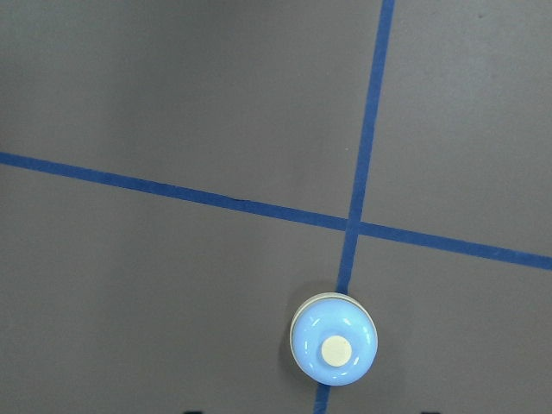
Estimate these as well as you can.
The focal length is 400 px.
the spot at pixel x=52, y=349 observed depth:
32.0 cm
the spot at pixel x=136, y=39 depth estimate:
33.7 cm
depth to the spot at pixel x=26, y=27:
34.6 cm
